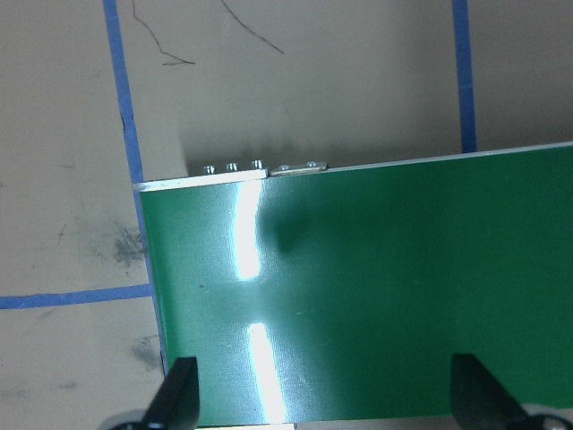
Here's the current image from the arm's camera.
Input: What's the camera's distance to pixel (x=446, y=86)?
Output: 28.3 cm
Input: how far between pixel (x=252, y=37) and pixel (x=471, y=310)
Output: 22.7 cm
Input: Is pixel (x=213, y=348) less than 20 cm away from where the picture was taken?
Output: no
